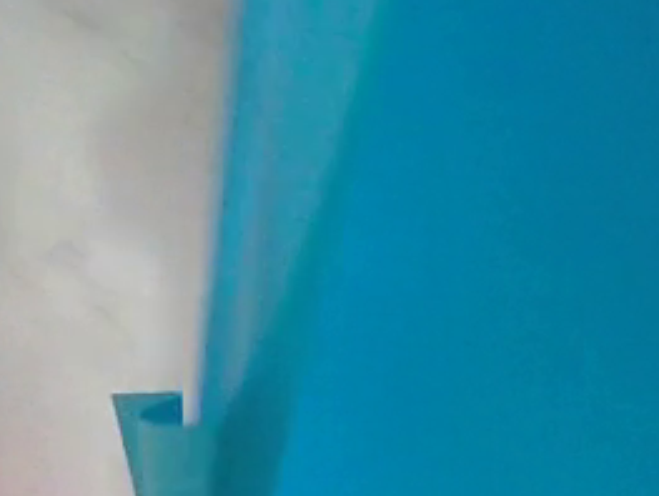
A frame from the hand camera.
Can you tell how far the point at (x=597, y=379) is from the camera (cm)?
11.0 centimetres
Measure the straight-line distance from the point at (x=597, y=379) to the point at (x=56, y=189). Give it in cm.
12.8 centimetres
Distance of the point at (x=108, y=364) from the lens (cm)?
19.1 centimetres
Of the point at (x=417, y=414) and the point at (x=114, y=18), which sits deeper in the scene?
the point at (x=114, y=18)
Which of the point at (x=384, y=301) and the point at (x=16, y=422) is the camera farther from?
the point at (x=16, y=422)
